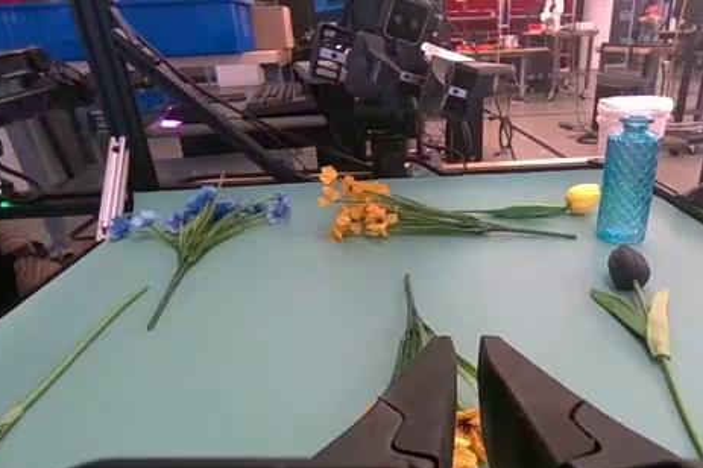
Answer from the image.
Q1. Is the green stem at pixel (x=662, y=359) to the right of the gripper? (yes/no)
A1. Yes.

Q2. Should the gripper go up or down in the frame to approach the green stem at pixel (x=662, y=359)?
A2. Down.

